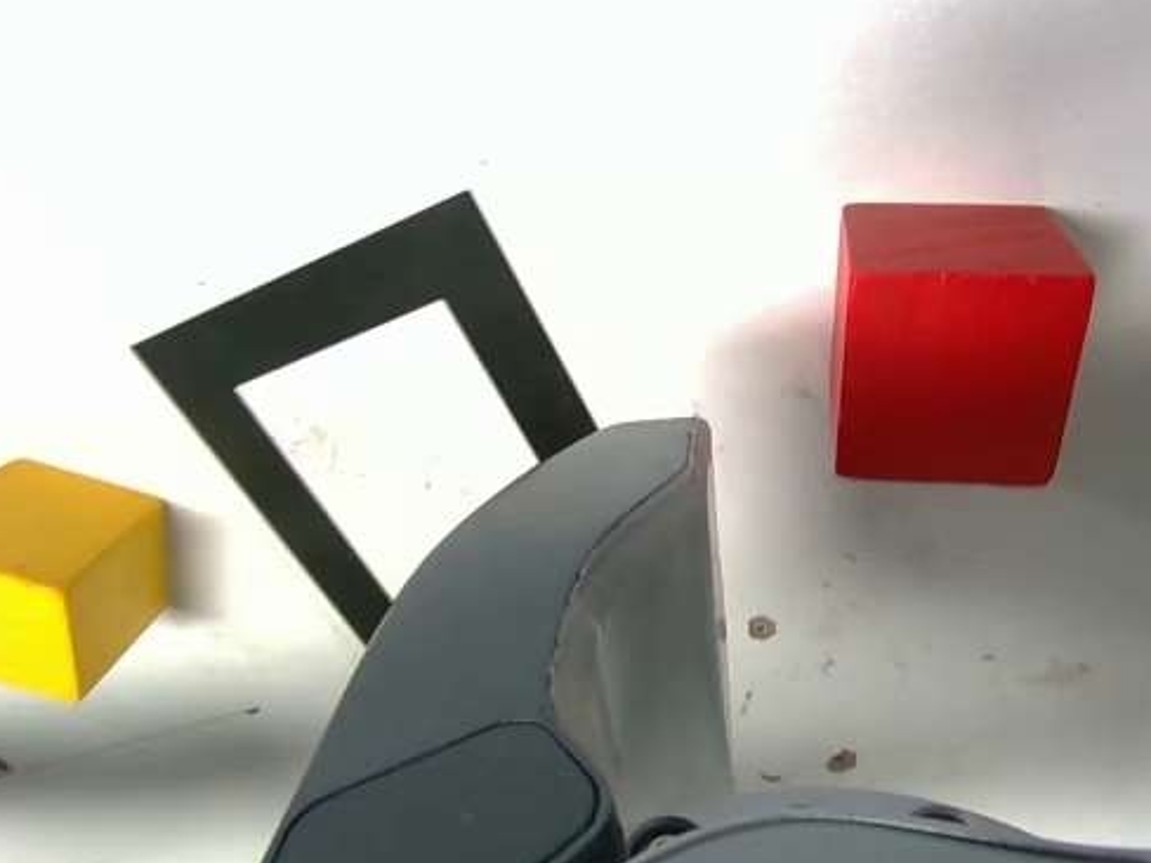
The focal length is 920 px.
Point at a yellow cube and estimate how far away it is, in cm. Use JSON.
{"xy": [50, 574], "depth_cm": 21.3}
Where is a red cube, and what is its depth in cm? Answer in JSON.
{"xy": [958, 340], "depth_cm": 15.5}
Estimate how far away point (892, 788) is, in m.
0.277
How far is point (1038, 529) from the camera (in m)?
0.221
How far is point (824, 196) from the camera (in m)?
0.184
